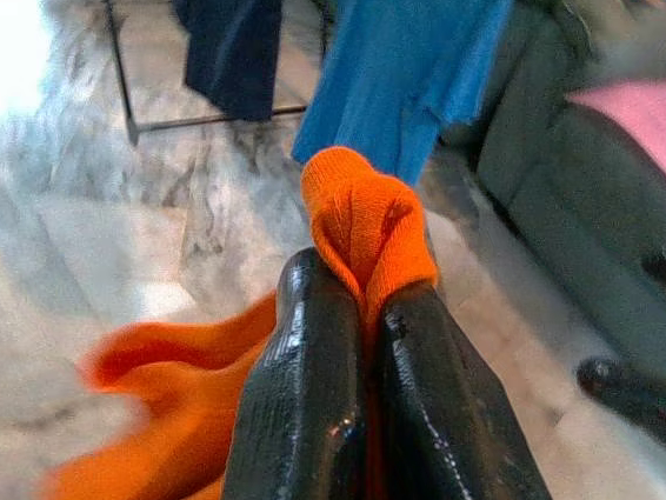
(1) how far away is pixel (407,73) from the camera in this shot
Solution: 847 millimetres
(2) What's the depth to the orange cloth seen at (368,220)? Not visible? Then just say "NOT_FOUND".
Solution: 78 millimetres
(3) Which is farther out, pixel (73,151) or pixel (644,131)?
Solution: Pixel (73,151)
